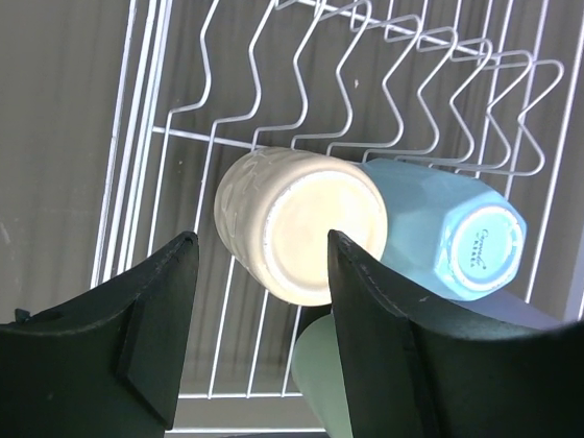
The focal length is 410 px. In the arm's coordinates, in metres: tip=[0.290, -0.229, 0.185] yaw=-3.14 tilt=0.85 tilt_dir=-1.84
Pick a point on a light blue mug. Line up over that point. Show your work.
Light blue mug: pixel (456, 234)
Going straight down, the gripper lands at: (200, 200)
Offset right in the picture ~ 0.116 m
Offset up in the picture ~ -0.008 m
Picture right, in the arm's axes = (cos(yaw), sin(yaw)) = (cos(-3.14), sin(-3.14)) = (-1.000, -0.002)
Picture up, in the arm's axes = (-sin(yaw), cos(yaw)) = (0.002, -1.000)
Move = offset right * picture right + offset up * picture up = 0.116 * (-1.000, -0.002) + (-0.008) * (0.002, -1.000) = (-0.116, 0.008) m
Target = tip + move = (0.290, -0.229) + (-0.116, 0.008) = (0.174, -0.221) m
Distance to move = sqrt((-0.116)**2 + 0.008**2) = 0.116 m
Lined up before the move (within 0.02 m)? 0.116 >= 0.02, so no
